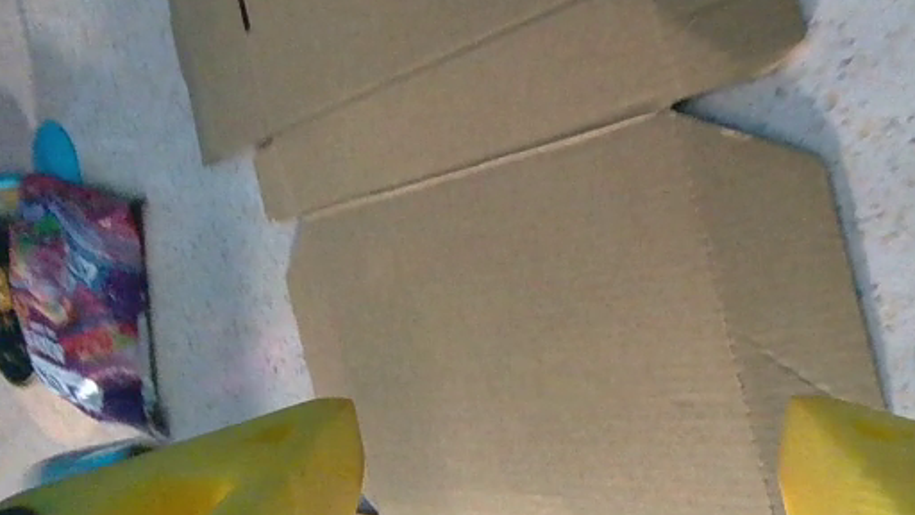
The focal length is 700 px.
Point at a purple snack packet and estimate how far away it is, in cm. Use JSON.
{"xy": [77, 236], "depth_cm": 41.2}
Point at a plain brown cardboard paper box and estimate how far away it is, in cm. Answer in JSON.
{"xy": [574, 299], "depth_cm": 24.9}
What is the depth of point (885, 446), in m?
0.074
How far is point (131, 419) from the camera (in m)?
0.435
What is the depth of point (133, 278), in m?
0.421
